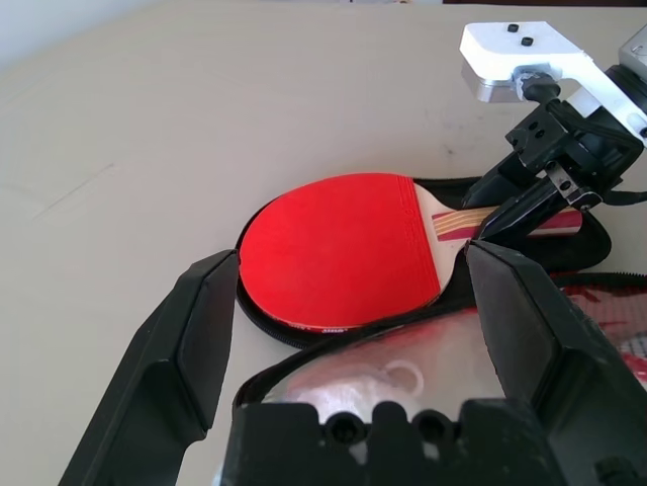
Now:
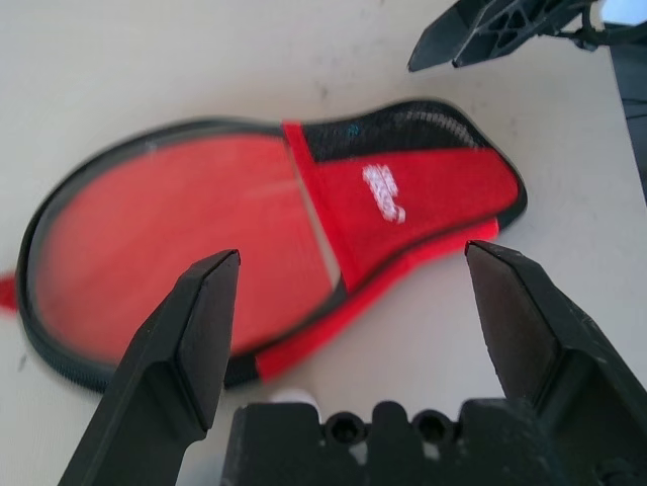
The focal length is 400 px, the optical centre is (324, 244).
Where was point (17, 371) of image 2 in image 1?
hidden
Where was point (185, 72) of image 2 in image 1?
[341, 133]
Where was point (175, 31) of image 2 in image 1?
[336, 103]
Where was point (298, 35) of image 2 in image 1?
[432, 106]
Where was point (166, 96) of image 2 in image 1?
[326, 151]
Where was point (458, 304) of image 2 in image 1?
hidden
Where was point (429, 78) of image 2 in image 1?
hidden
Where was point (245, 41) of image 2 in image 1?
[388, 110]
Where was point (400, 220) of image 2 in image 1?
hidden
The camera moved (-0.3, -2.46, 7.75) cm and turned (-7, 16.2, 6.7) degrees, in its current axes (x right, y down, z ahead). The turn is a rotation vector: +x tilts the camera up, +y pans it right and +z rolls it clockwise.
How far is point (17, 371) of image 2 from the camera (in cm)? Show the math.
In image 1: hidden, so can't triangulate
Depth by eye: about 18.8 cm
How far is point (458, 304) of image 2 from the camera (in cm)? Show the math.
In image 1: hidden, so can't triangulate
Depth by eye: about 21.4 cm
